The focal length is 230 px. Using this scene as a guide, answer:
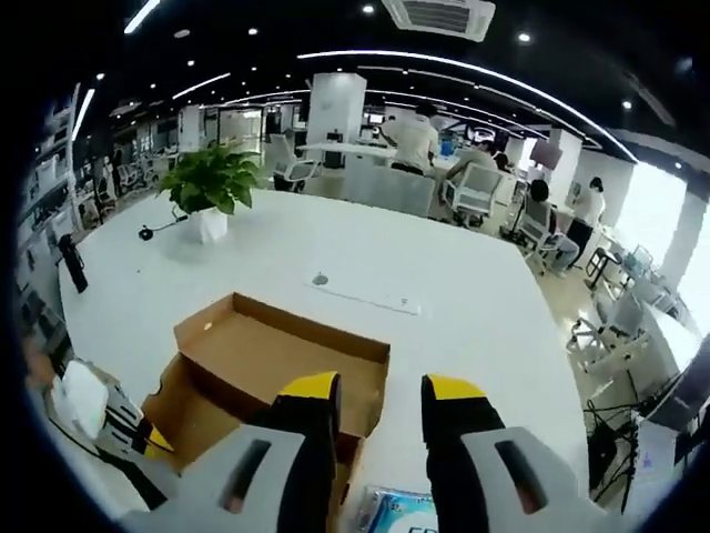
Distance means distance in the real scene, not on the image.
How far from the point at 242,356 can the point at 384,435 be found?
9.61 inches

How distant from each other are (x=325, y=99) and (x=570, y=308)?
5585 millimetres

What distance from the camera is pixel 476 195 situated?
6.911 ft

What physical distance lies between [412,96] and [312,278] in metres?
5.67

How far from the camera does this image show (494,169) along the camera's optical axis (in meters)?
1.95

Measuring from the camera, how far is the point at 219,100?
3875 millimetres

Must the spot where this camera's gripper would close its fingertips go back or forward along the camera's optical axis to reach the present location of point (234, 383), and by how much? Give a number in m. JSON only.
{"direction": "forward", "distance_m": 0.110}

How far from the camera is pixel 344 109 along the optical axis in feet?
13.21

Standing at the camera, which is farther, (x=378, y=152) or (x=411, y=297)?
(x=378, y=152)

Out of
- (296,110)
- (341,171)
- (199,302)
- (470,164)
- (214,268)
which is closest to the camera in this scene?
(199,302)

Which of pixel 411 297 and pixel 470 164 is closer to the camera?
pixel 411 297

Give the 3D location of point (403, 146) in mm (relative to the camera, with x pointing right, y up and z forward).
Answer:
(312, 1278, 2131)

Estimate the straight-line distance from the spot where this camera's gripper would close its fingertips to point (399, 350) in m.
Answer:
0.32

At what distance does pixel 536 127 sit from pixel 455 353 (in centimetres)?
625.1

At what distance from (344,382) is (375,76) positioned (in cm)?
582.8

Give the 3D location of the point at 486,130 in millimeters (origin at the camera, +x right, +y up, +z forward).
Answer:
(1514, 1875, 2432)

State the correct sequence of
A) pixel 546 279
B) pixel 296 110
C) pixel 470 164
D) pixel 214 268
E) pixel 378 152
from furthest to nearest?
pixel 296 110, pixel 378 152, pixel 546 279, pixel 470 164, pixel 214 268

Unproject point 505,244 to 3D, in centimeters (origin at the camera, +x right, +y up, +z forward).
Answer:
(59.9, 11.9, 93.3)

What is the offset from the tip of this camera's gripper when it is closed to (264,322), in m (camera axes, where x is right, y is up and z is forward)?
(-0.201, -0.035, 0.245)

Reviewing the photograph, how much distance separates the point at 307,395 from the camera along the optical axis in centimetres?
8.5

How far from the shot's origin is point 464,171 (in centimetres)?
201.0

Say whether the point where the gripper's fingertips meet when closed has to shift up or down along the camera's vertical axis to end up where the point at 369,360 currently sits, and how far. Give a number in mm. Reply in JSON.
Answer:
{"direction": "down", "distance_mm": 88}

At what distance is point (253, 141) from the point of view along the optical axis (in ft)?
14.90

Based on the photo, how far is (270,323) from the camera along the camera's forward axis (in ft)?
1.22

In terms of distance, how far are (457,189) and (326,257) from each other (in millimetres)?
1898

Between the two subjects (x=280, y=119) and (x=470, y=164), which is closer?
(x=470, y=164)

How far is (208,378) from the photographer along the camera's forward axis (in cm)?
24.7
